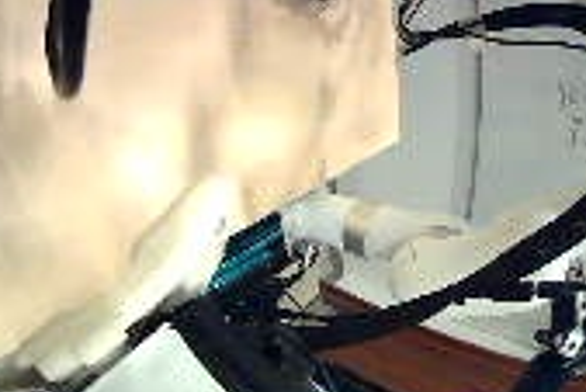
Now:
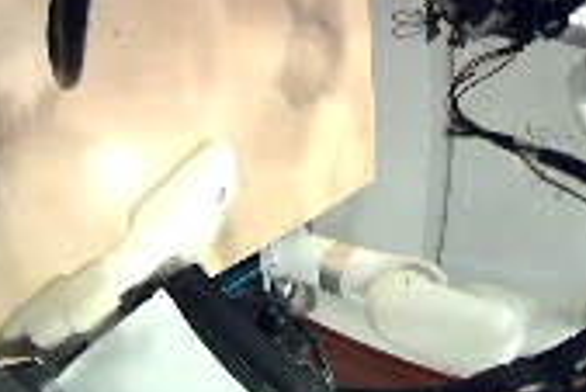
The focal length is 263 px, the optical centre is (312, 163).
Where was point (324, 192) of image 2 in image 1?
[344, 157]
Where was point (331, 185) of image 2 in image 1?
[351, 149]
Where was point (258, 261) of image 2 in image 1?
[279, 222]
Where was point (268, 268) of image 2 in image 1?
[290, 229]
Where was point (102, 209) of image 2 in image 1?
[109, 167]
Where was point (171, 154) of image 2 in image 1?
[180, 107]
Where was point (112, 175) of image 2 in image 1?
[118, 130]
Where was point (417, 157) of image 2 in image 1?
[444, 119]
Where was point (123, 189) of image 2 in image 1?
[130, 144]
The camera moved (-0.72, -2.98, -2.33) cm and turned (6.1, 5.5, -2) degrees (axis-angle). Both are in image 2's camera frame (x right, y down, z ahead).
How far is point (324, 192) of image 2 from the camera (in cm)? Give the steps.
Same point in image 1: (344, 157)
Lens distortion: small
With the camera's turn undone = (344, 157) rotated by (-6.1, -5.5, 2) degrees = (318, 186)
Parallax in x = 318 − 324 = -6 px, too small to triangulate
Depth by eye ≈ 56.9 cm
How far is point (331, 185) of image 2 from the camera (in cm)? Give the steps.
Same point in image 1: (351, 149)
Lens distortion: small
With the camera's turn undone = (351, 149) rotated by (-6.1, -5.5, 2) degrees = (325, 178)
Parallax in y = 178 − 185 = -7 px, too small to triangulate
Depth by eye ≈ 58.9 cm
